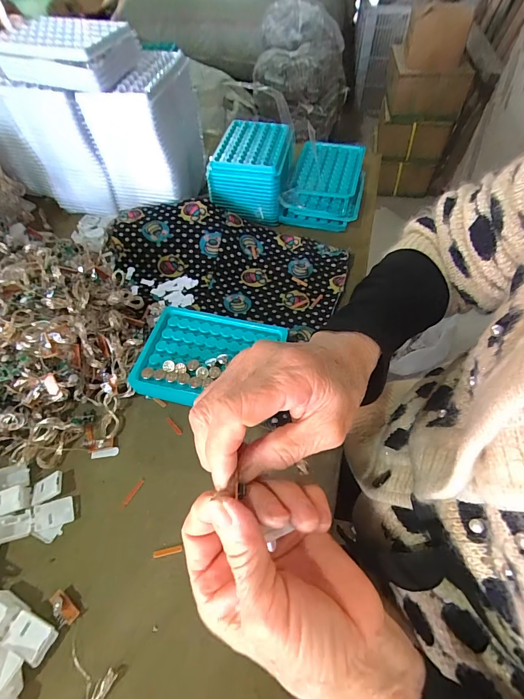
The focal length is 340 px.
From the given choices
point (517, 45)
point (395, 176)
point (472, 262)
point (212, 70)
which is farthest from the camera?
point (395, 176)

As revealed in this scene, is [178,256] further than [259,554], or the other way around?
[178,256]

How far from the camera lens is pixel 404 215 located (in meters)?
1.84

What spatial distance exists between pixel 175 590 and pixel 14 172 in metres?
0.59

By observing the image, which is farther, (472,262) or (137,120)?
(137,120)

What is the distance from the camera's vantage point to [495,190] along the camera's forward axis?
0.872 feet

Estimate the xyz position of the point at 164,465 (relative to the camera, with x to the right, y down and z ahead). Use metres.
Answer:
(-0.086, 0.103, 0.304)

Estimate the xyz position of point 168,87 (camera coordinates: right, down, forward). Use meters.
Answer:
(-0.109, -0.308, 0.405)

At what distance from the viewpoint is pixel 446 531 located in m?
0.22

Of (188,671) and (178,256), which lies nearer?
(188,671)

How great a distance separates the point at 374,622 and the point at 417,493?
3.33 inches

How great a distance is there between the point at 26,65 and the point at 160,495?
1.484 ft

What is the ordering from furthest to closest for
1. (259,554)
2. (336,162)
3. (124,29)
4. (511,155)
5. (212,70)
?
1. (212,70)
2. (511,155)
3. (336,162)
4. (124,29)
5. (259,554)

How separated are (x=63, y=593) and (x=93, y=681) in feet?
0.19

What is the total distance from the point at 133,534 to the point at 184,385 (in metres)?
0.12

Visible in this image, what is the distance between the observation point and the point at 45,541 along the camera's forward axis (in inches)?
10.62

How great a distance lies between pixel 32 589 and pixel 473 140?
1.83 meters

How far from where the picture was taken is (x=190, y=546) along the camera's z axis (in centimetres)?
19.0

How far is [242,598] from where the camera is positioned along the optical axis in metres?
0.16

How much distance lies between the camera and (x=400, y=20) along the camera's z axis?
6.691 ft

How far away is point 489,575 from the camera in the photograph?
19.9 centimetres

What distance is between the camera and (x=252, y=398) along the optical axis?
164 mm

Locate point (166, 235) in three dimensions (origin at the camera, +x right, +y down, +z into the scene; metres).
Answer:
(-0.117, -0.140, 0.423)
